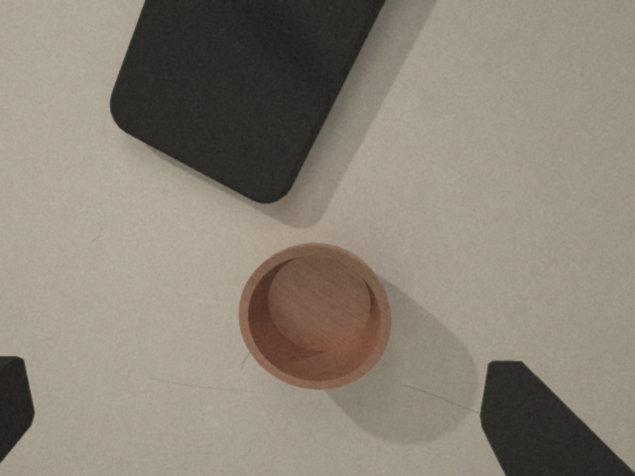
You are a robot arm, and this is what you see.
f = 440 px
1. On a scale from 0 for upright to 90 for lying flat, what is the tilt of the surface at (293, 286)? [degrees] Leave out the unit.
90
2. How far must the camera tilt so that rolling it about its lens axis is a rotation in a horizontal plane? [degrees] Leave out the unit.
15
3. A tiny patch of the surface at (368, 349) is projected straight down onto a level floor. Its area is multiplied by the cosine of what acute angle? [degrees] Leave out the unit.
81
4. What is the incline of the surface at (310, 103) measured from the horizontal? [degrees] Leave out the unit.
0
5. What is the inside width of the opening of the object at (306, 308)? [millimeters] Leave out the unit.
48
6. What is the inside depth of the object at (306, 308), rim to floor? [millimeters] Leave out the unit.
16
